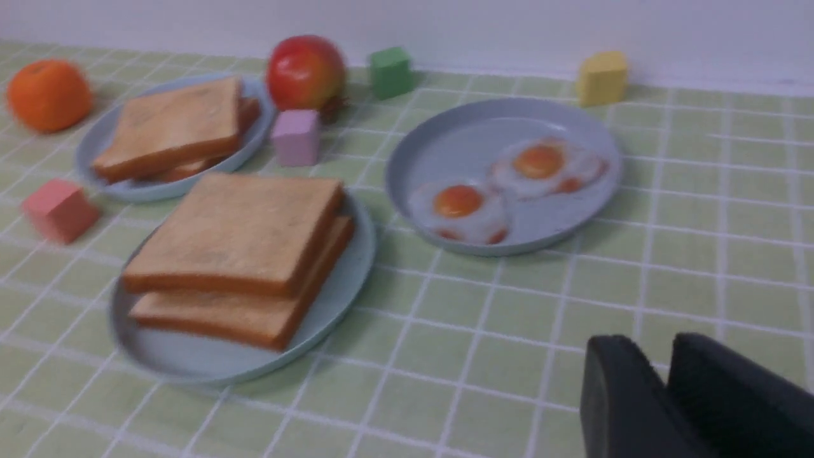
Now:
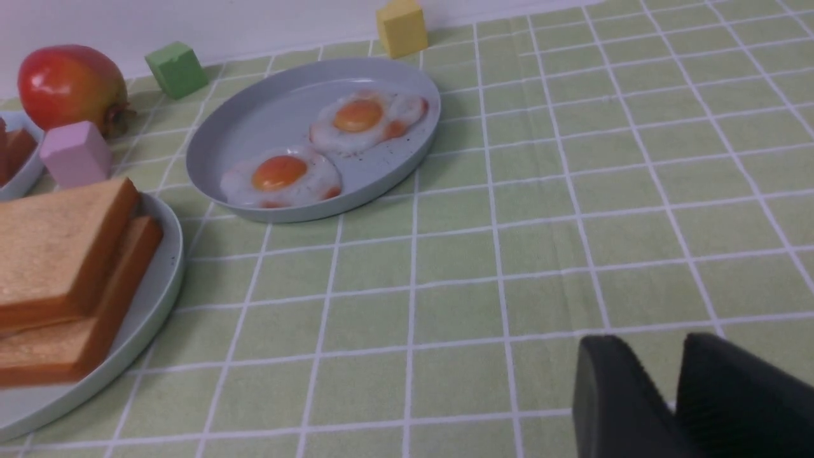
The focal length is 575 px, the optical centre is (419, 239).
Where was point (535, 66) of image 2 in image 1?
[721, 151]
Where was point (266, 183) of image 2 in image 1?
[445, 209]
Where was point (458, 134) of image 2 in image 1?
[627, 205]
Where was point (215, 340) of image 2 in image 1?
[382, 342]
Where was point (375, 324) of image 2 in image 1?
[514, 372]
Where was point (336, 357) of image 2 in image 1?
[475, 391]
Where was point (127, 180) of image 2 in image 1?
[339, 183]
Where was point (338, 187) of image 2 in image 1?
[506, 230]
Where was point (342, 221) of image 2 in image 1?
[502, 264]
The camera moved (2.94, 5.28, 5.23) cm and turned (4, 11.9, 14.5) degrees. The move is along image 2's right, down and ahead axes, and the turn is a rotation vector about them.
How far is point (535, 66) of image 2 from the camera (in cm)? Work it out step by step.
Match in image 1: (721, 151)
Lens distortion: small
Corrected for the turn = (721, 151) rotated by (-4, -11.9, -14.5) degrees = (557, 144)
Disparity in y = 144 - 66 = 78 px
Pixels from centre = 144 - 239 = -95 px
Depth = (focal length * move down - pixels from centre * move ahead) / disparity = (575 * 5.28 - (-95) * 5.23) / 78 = (3036 - (-496.85)) / 78 = 3532.85 / 78 = 45.3 cm
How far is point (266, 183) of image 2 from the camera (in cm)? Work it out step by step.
Match in image 1: (445, 209)
Lens distortion: small
Corrected for the turn = (445, 209) rotated by (-4, -11.9, -14.5) degrees = (323, 258)
Disparity in y = 258 - 183 = 75 px
Pixels from centre = 258 - 239 = 19 px
Depth = (focal length * move down - pixels from centre * move ahead) / disparity = (575 * 5.28 - 19 * 5.23) / 75 = (3036 - 99.37) / 75 = 2936.63 / 75 = 39.2 cm
